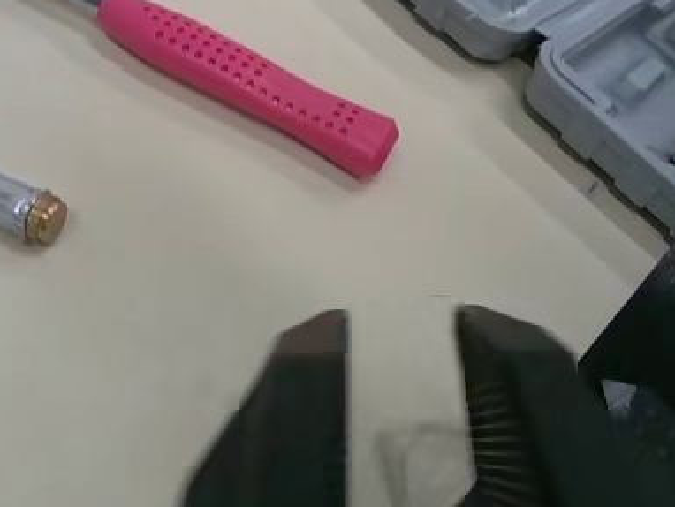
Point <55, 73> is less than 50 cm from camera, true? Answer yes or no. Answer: Yes.
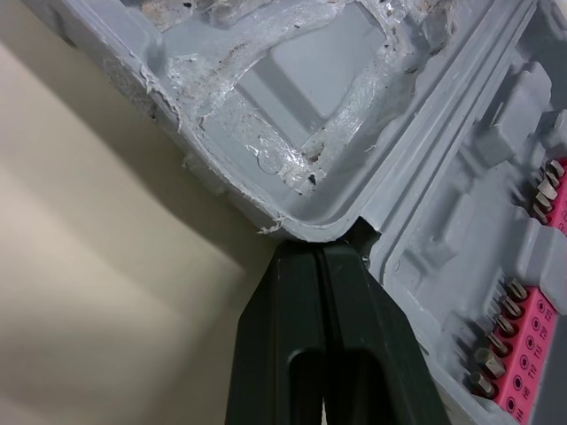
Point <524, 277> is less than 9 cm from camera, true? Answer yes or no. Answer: No.
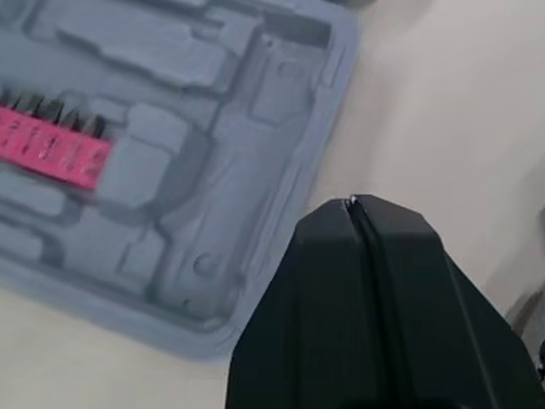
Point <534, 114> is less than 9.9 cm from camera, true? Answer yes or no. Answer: No.
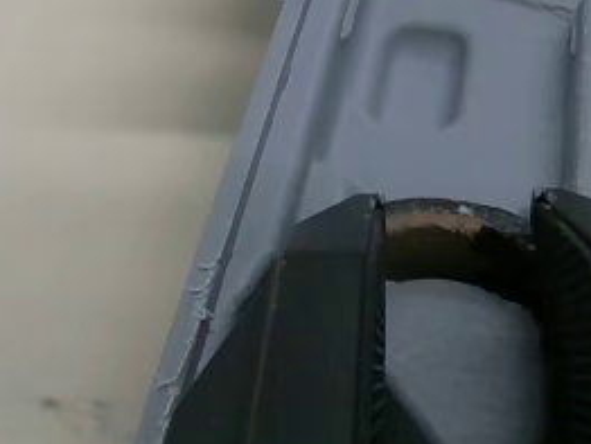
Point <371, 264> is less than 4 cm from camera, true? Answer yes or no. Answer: No.
